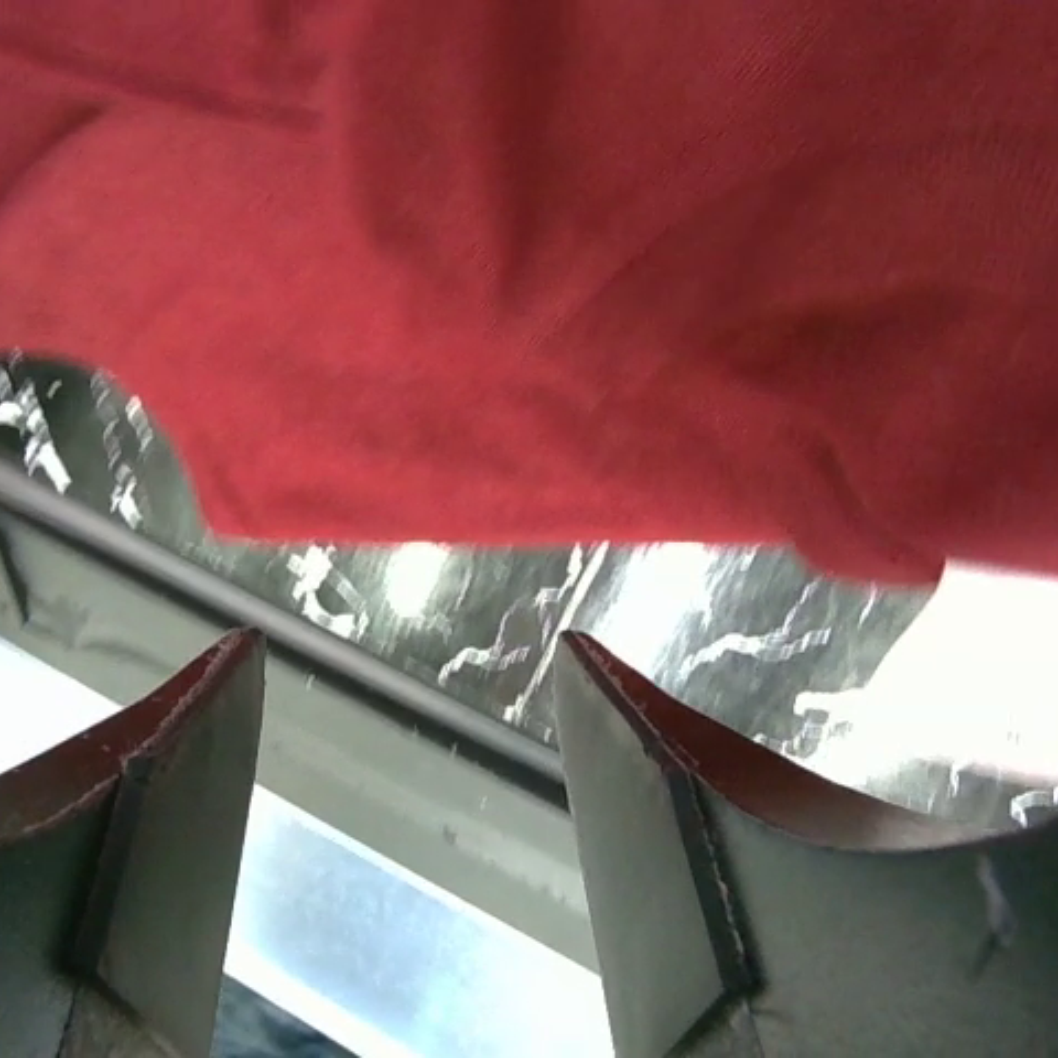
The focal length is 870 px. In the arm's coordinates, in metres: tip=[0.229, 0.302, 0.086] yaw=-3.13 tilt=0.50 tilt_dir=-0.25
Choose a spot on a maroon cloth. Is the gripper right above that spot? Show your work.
Maroon cloth: at (468, 270)
Where the gripper would land: (558, 431)
Offset right in the picture ≈ -0.022 m
Offset up in the picture ≈ 0.036 m
Picture right, in the arm's axes = (cos(yaw), sin(yaw)) = (cos(-3.13), sin(-3.13)) = (-1.000, -0.012)
Picture up, in the arm's axes = (-sin(yaw), cos(yaw)) = (0.012, -1.000)
Move = offset right × picture right + offset up × picture up = -0.022 × (-1.000, -0.012) + 0.036 × (0.012, -1.000) = (0.022, -0.036) m
New position = tip + move = (0.229, 0.302) + (0.022, -0.036) = (0.251, 0.266) m
Length of the move = √(0.022² + (-0.036)²) = 0.042 m
Lined up (within 0.02 m)? 0.042 ≥ 0.02, so no
